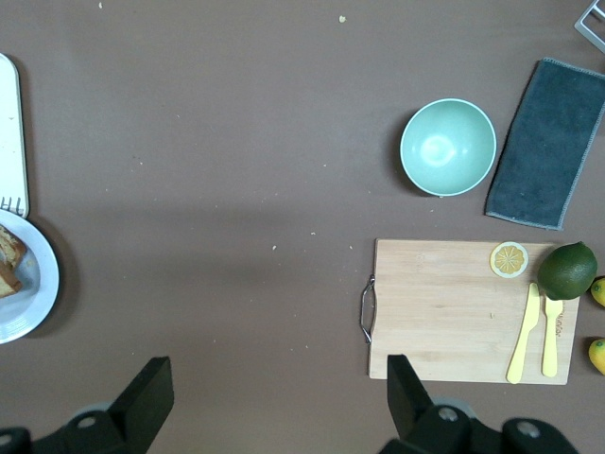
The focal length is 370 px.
The span of the lemon slice from edge to edge is 2.3 inches.
The range from the camera to the cutting board at (448, 314) is 23.2 inches.
The lemon slice has a depth from the camera of 22.4 inches.
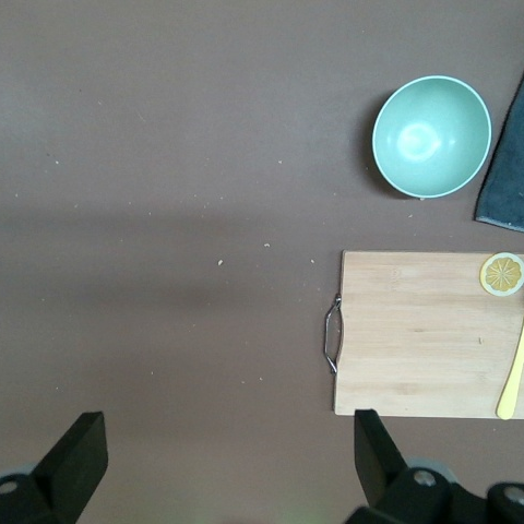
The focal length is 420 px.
The range from the camera to the lemon slice at (502, 273) is 21.5 inches.
The cutting board has a depth from the camera of 22.5 inches.
